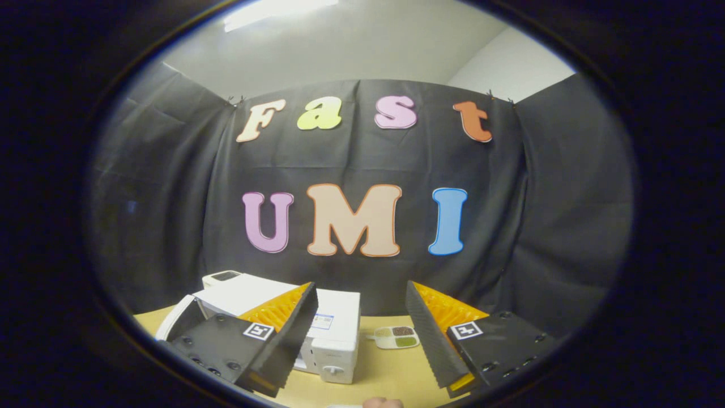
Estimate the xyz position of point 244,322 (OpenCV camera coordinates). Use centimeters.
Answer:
(-6.4, 7.0, 6.3)

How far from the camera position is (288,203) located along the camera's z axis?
0.670m

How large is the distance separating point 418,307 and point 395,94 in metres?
0.917

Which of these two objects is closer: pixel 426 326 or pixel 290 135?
pixel 426 326

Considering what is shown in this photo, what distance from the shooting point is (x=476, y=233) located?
66.8 centimetres

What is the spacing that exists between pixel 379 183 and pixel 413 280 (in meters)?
0.470

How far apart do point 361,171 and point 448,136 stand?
431 mm

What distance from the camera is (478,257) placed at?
655 mm

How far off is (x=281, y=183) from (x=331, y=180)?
0.693ft

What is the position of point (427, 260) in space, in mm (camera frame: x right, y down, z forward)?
(263, 244, 685)

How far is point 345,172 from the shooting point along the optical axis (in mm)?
680

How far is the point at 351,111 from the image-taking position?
69.4cm

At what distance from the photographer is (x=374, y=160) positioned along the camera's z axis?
0.688 meters

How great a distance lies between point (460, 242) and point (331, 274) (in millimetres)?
555

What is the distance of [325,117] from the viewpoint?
705 mm

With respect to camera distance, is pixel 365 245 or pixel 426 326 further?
pixel 365 245

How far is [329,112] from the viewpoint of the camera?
705 millimetres

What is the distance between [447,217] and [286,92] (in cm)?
106.2

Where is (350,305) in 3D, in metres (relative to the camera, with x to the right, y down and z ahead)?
(-0.036, 0.293, 0.420)

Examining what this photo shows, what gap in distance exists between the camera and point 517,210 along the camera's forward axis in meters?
0.628

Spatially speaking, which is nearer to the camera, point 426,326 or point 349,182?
point 426,326
